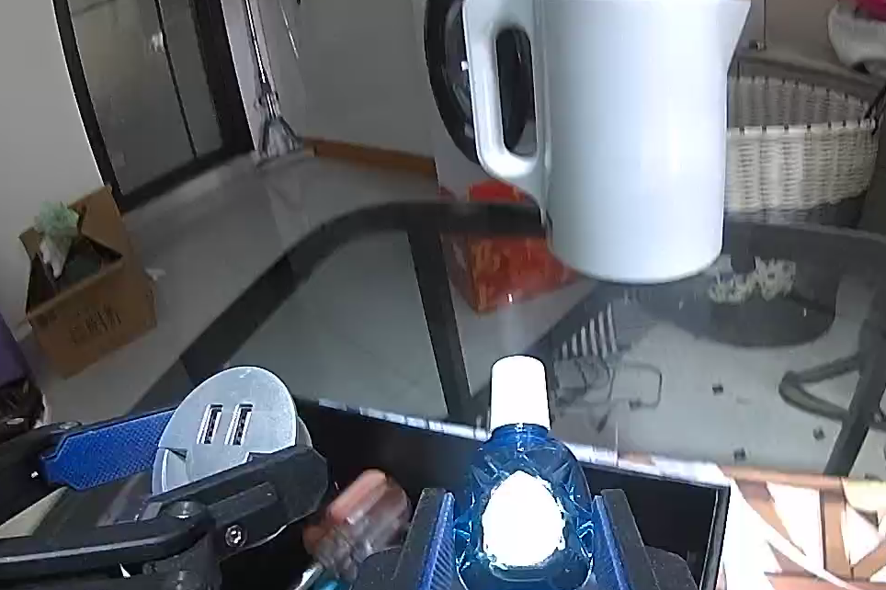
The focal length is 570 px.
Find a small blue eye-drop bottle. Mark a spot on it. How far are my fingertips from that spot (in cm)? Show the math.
Where the fingertips would meet: pixel (526, 523), depth ≈ 12.9 cm
Small blue eye-drop bottle: pixel (523, 508), depth ≈ 11.4 cm
Forward = object depth − fingertip depth = 11.4 − 12.9 = -1.5 cm
Right of the fingertips ≈ -0.1 cm
Down from the fingertips ≈ -0.8 cm
Straight-line distance = √(forward² + right² + down²) = √((-1.5)² + (-0.1)² + (-0.8)²) = 1.7 cm
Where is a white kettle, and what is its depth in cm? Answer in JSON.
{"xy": [630, 48], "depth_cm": 30.6}
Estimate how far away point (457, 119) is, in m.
1.339
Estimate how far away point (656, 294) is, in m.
0.395
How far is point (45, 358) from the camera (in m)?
1.251
